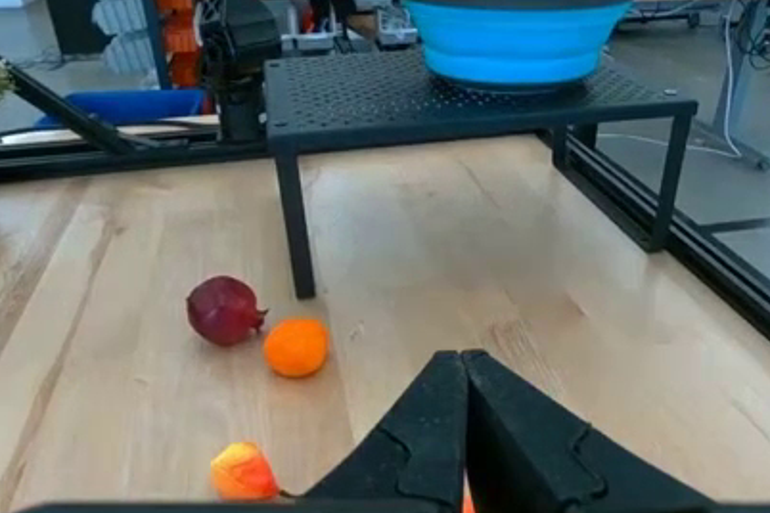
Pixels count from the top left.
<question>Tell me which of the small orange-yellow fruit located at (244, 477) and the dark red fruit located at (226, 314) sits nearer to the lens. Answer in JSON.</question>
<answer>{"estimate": "small orange-yellow fruit"}</answer>
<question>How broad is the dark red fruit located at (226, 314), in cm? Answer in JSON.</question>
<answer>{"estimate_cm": 4.7}</answer>
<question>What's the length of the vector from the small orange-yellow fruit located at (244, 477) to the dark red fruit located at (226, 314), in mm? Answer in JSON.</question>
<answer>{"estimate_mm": 134}</answer>
